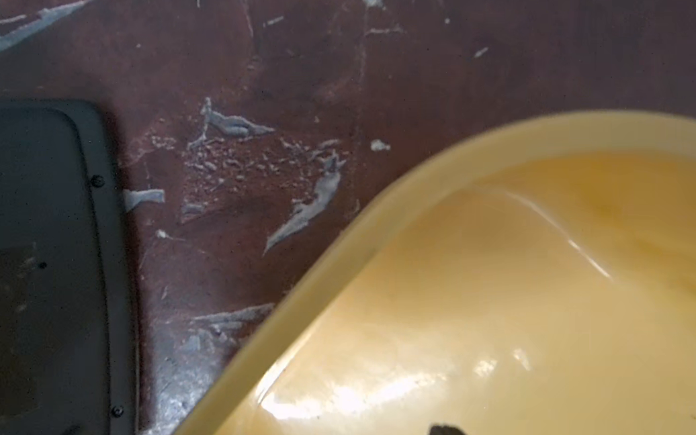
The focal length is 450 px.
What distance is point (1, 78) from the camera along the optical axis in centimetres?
13.0

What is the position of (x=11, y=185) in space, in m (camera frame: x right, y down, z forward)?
(-0.093, -0.008, 0.109)

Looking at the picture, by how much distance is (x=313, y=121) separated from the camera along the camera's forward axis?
0.140 meters

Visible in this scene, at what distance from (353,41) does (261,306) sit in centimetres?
8.4

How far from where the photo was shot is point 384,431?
15.2 cm

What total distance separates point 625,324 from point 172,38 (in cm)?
15.4

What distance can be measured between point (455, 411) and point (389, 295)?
40 millimetres

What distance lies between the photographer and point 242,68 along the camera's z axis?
0.444 ft

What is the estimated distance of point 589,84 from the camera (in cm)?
14.4

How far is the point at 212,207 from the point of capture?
0.143 meters

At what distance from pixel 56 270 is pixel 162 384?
5.6 cm

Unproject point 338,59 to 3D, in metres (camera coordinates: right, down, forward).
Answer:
(-0.004, -0.045, 0.137)

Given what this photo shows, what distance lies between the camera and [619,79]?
0.144m

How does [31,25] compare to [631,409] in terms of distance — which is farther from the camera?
[631,409]

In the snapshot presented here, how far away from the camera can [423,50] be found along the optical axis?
13.9 centimetres

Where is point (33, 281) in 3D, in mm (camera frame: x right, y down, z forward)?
(-90, 17, 115)

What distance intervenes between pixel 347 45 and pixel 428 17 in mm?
24

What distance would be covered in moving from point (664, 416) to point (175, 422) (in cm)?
15.2

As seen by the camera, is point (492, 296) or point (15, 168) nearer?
point (15, 168)

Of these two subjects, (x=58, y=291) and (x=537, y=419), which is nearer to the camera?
(x=58, y=291)

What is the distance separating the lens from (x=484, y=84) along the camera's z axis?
142 millimetres
